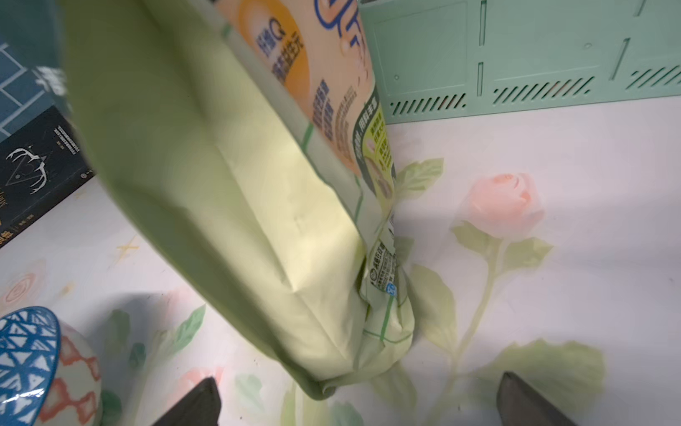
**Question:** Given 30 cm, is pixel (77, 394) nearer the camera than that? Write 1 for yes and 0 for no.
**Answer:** 1

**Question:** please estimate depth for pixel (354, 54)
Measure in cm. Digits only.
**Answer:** 11.3

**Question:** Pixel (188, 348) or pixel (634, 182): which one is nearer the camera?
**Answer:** pixel (634, 182)

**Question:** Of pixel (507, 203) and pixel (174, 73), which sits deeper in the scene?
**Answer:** pixel (507, 203)

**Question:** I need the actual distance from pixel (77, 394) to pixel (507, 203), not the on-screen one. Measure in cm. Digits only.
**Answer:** 26.8

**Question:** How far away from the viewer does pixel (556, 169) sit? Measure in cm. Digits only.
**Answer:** 18.0

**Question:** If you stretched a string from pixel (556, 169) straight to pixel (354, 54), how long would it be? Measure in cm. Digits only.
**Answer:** 15.5

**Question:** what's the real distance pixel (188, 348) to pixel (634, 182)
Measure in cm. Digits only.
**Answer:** 29.6

